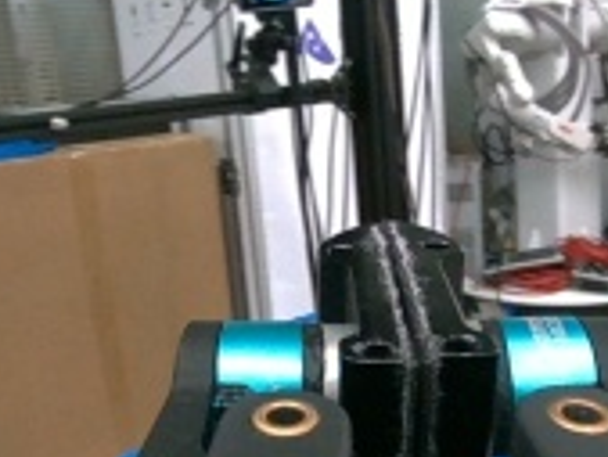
From where this photo was taken, how far away is the point at (178, 282) in feet? About 6.8 ft
How far is the point at (167, 163) from where the picture was taken in feet? About 6.7 ft
dist the point at (512, 296) to the point at (462, 44) in feet? About 3.3 ft
How far is the point at (512, 296) from where the picture was taken in feet? About 9.8 ft
Which is nearer to the camera, would you say: the point at (462, 44) or the point at (350, 37)? The point at (350, 37)
What depth does the camera see the point at (289, 228) at in feet? About 7.0 ft
